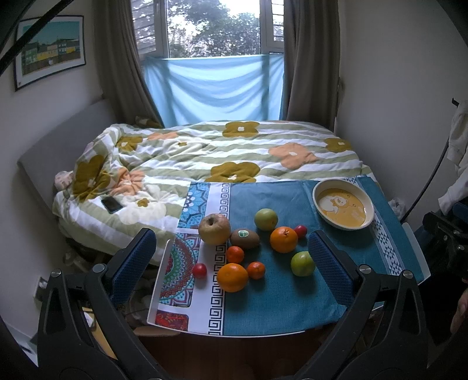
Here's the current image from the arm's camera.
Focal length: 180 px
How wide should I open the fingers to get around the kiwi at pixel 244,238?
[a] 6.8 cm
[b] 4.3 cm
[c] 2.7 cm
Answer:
b
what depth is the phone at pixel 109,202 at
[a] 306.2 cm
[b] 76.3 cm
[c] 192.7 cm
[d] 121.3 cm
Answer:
b
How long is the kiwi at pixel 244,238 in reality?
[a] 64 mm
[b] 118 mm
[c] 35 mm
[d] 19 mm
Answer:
a
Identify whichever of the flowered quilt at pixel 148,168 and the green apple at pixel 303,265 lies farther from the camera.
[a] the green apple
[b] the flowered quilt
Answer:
b
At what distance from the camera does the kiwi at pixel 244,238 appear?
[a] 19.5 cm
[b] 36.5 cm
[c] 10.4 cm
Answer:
b
